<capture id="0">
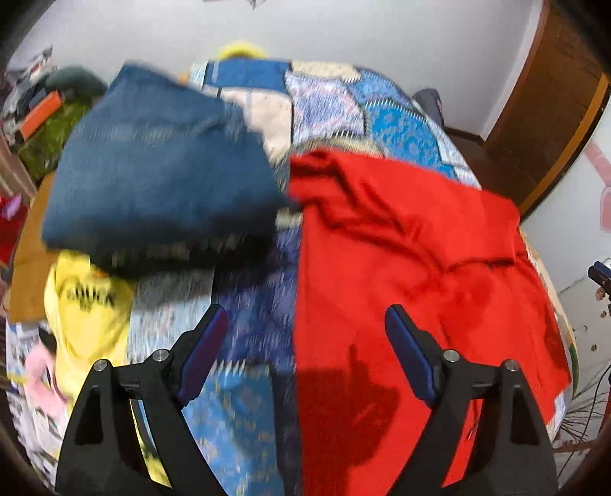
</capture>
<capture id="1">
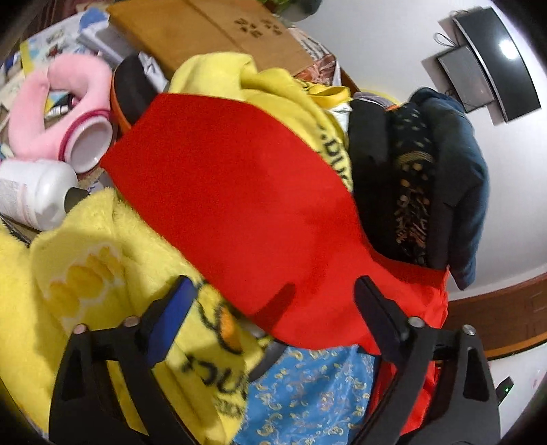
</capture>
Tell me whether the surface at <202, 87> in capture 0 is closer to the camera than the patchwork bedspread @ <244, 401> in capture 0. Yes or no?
no

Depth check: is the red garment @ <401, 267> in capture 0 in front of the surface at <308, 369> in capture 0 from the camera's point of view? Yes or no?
no

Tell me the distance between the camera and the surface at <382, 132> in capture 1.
The estimated depth of the surface at <382, 132> in capture 1 from the camera is 22.2 cm.

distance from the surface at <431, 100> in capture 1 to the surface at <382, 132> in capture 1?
Between the surface at <431, 100> in capture 1 and the surface at <382, 132> in capture 1, the distance is 9.7 cm.

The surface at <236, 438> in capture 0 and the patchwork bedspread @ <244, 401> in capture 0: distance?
The distance of the surface at <236, 438> in capture 0 from the patchwork bedspread @ <244, 401> in capture 0 is about 4.9 cm.

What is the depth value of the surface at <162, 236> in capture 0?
The surface at <162, 236> in capture 0 lies at roughly 16.0 cm from the camera.

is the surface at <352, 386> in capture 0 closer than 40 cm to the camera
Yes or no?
yes

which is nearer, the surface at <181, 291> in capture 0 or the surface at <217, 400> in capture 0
Between the surface at <181, 291> in capture 0 and the surface at <217, 400> in capture 0, the one more in the foreground is the surface at <217, 400> in capture 0.

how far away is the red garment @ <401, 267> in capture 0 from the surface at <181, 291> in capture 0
The surface at <181, 291> in capture 0 and the red garment @ <401, 267> in capture 0 sit about 28.6 cm from each other.

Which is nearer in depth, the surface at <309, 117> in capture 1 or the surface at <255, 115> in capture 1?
In the depth comparison of the surface at <309, 117> in capture 1 and the surface at <255, 115> in capture 1, the closer one is the surface at <255, 115> in capture 1.

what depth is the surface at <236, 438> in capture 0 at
In camera coordinates, the surface at <236, 438> in capture 0 has a depth of 18.4 cm.

